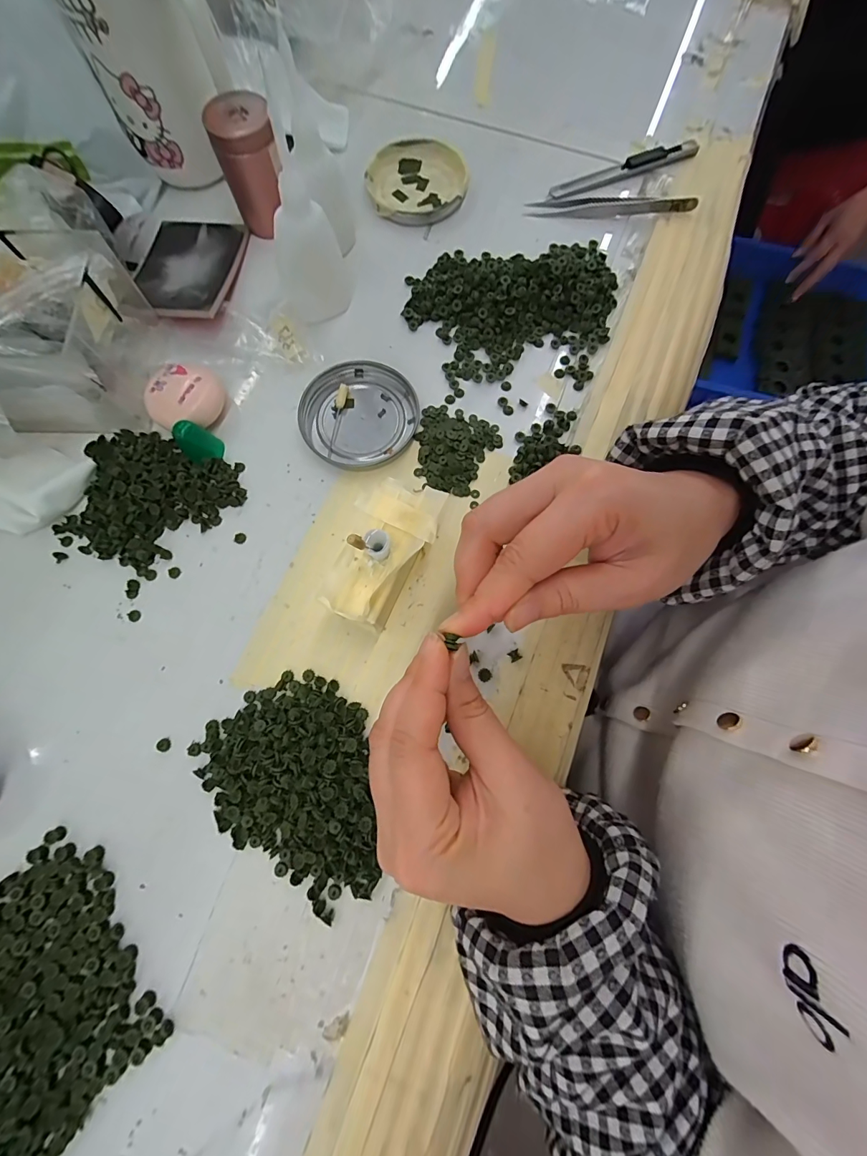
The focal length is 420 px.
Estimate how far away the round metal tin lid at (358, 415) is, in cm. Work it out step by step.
Endpoints: (297, 415), (420, 415)
Real size ≈ 8.4 cm
Size in the image = 420 - 297 = 123 px
Depth = focal length * real size / size in the image = 420 * 8.4 / 123 = 28.7 cm
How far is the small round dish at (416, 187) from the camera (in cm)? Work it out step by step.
Endpoints: (365, 182), (468, 182)
Real size ≈ 8.3 cm
Size in the image = 468 - 365 = 103 px
Depth = focal length * real size / size in the image = 420 * 8.3 / 103 = 33.8 cm
